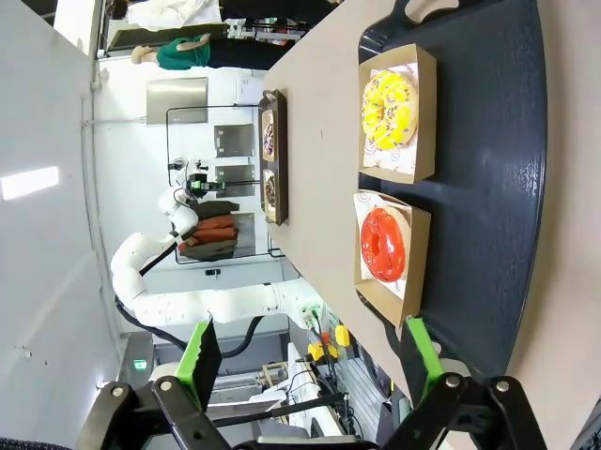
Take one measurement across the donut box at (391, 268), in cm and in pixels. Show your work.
True size ~ 14.9 cm
Endpoints: (391, 197), (391, 322)
Apparent size = 322 - 197 = 125 px
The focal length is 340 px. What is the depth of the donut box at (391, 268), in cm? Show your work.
Depth = focal length * true size / apparent size = 340 * 14.9 / 125 = 40.5 cm
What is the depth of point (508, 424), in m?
0.068
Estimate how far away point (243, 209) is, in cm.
452.5
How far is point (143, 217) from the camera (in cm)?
415.1
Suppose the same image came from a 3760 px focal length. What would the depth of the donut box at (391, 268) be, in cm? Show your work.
Depth = focal length * true size / apparent size = 3760 * 14.9 / 125 = 448.2 cm
